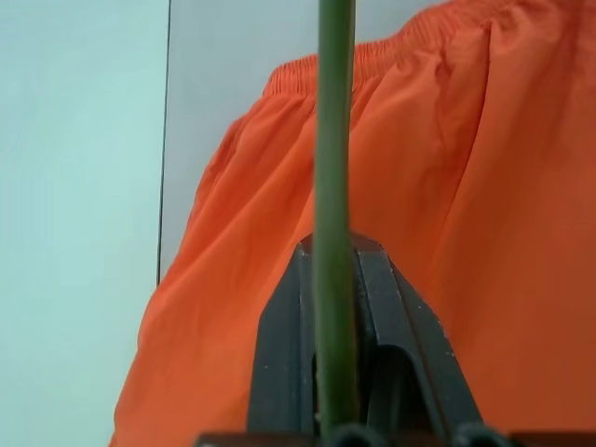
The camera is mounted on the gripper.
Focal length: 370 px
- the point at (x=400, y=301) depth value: 67 mm.
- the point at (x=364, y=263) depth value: 72 mm.
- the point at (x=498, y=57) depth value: 171 mm.
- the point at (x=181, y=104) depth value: 334 mm.
